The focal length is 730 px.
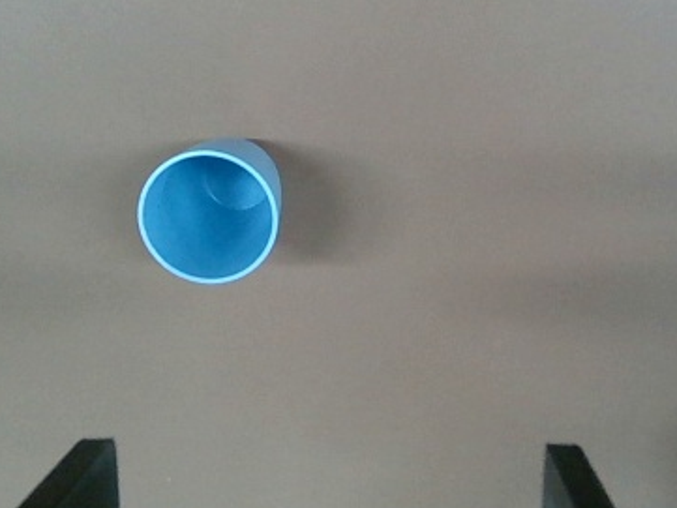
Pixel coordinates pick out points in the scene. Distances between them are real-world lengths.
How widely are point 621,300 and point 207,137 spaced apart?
1.064 ft

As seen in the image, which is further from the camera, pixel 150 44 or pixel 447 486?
pixel 447 486

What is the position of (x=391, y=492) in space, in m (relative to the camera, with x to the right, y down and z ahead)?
(0.043, 0.190, 0.597)

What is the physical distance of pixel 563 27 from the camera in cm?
46.9

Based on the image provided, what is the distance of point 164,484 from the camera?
60.7 centimetres

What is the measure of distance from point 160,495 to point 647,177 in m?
0.453

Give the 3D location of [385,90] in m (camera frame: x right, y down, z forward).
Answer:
(0.032, -0.112, 0.490)

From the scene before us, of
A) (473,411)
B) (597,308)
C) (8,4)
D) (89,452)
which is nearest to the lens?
(89,452)

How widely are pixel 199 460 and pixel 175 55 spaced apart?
316 millimetres

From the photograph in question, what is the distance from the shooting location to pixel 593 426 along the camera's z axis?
567mm

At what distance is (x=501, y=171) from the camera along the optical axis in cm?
50.4

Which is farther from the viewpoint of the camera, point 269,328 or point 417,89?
point 269,328

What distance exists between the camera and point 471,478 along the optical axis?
589 millimetres

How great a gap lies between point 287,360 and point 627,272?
26.2 centimetres

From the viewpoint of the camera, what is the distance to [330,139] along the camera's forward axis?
0.504 m

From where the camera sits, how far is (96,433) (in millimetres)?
595

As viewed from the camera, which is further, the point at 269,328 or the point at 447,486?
the point at 447,486

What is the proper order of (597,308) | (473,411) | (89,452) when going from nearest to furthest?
(89,452) → (597,308) → (473,411)

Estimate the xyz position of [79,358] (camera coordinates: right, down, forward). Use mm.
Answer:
(-196, 79, 573)

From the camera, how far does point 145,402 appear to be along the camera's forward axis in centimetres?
58.2

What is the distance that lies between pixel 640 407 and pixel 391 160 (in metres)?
0.276

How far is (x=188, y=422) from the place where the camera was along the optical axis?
23.08 inches

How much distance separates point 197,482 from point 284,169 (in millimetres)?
269
